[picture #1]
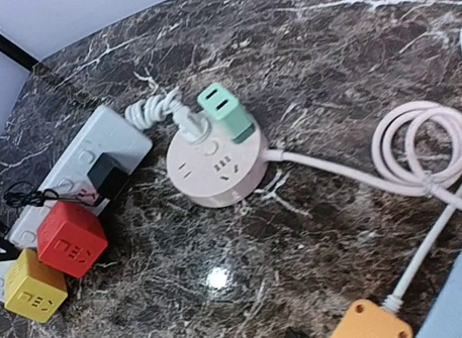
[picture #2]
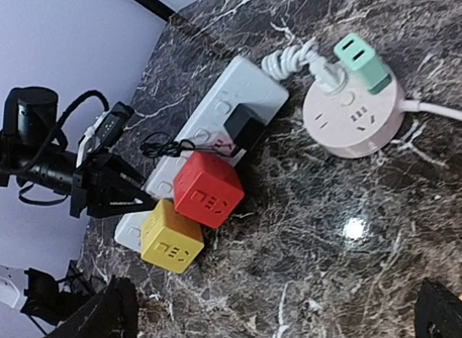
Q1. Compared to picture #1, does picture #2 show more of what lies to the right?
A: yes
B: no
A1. B

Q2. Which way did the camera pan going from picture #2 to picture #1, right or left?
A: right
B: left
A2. A

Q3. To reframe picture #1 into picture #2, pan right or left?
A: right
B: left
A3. B

